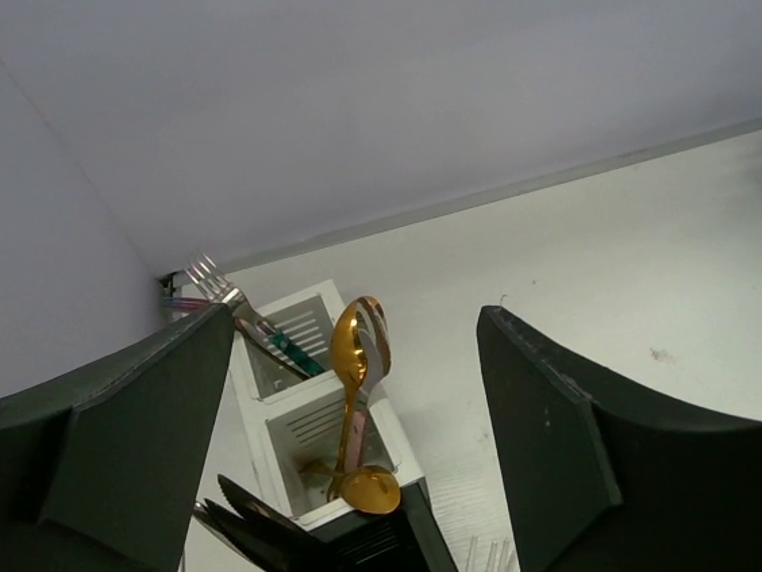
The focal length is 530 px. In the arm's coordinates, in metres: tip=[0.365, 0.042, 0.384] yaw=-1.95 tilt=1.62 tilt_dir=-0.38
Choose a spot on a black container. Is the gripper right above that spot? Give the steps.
Black container: pixel (392, 538)
Going straight down, the gripper lands at: (416, 540)
Offset right in the picture ≈ -0.017 m
Offset up in the picture ≈ 0.008 m
Picture right, in the arm's axes = (cos(yaw), sin(yaw)) = (cos(-1.95), sin(-1.95)) = (-0.370, -0.929)
Picture up, in the arm's axes = (-sin(yaw), cos(yaw)) = (0.929, -0.370)
Move = offset right × picture right + offset up × picture up = -0.017 × (-0.370, -0.929) + 0.008 × (0.929, -0.370) = (0.014, 0.013) m
Target = tip + move = (0.365, 0.042) + (0.014, 0.013) = (0.379, 0.055) m
Distance to move = √(0.014² + 0.013²) = 0.019 m
Lined up (within 0.02 m)? 0.019 < 0.02, so yes
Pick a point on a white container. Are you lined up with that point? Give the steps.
White container: pixel (300, 394)
Going straight down, the gripper lands at: (416, 540)
Offset right in the picture ≈ -0.083 m
Offset up in the picture ≈ 0.104 m
Picture right, in the arm's axes = (cos(yaw), sin(yaw)) = (cos(-1.95), sin(-1.95)) = (-0.370, -0.929)
Picture up, in the arm's axes = (-sin(yaw), cos(yaw)) = (0.929, -0.370)
Move = offset right × picture right + offset up × picture up = -0.083 × (-0.370, -0.929) + 0.104 × (0.929, -0.370) = (0.127, 0.039) m
Target = tip + move = (0.365, 0.042) + (0.127, 0.039) = (0.492, 0.081) m
Distance to move = √(0.127² + 0.039²) = 0.133 m
Lined up (within 0.02 m)? 0.133 ≥ 0.02, so no
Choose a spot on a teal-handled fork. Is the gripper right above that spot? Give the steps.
Teal-handled fork: pixel (295, 353)
Going straight down, the gripper lands at: (416, 540)
Offset right in the picture ≈ -0.101 m
Offset up in the picture ≈ 0.158 m
Picture right, in the arm's axes = (cos(yaw), sin(yaw)) = (cos(-1.95), sin(-1.95)) = (-0.370, -0.929)
Picture up, in the arm's axes = (-sin(yaw), cos(yaw)) = (0.929, -0.370)
Move = offset right × picture right + offset up × picture up = -0.101 × (-0.370, -0.929) + 0.158 × (0.929, -0.370) = (0.184, 0.035) m
Target = tip + move = (0.365, 0.042) + (0.184, 0.035) = (0.549, 0.077) m
Distance to move = √(0.184² + 0.035²) = 0.187 m
Lined up (within 0.02 m)? 0.187 ≥ 0.02, so no
